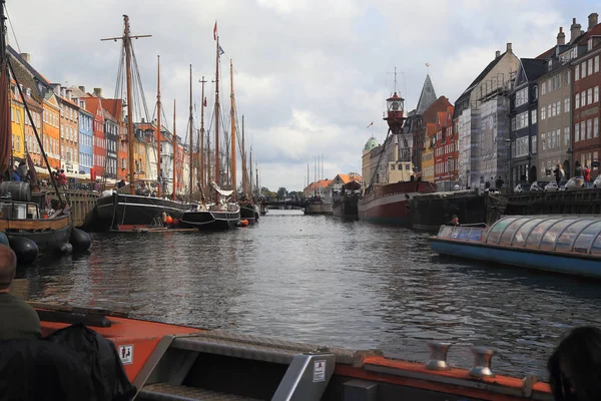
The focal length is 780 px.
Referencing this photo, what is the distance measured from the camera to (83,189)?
72875mm

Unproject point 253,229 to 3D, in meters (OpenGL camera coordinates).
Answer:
(-4.24, -2.60, -70.81)

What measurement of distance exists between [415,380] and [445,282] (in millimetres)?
18959

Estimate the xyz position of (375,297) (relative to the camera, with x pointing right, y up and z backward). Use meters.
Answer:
(2.02, -2.61, -20.98)

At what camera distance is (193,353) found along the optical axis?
7590 millimetres

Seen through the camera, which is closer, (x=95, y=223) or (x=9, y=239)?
(x=9, y=239)

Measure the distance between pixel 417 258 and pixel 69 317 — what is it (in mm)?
27788

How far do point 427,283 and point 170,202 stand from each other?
43.0 meters

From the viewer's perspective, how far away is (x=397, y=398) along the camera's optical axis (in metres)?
6.23

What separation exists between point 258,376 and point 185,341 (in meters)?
0.78

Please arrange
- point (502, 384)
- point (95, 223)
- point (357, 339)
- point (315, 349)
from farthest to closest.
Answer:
point (95, 223), point (357, 339), point (315, 349), point (502, 384)

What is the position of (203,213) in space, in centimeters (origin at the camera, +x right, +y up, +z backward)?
(-773, -100, -6216)

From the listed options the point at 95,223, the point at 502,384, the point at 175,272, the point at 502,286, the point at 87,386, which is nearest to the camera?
the point at 87,386

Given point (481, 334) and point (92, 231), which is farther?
point (92, 231)

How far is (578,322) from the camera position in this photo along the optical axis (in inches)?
661

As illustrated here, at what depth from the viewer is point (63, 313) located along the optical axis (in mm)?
7930

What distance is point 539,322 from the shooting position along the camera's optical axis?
1680cm

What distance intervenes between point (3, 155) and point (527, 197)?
34273 mm

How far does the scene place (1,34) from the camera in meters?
35.5

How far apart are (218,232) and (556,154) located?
3477 centimetres

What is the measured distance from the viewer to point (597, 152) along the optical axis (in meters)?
64.6

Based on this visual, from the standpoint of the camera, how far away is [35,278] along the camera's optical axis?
83.7ft

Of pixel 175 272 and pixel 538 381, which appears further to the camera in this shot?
pixel 175 272
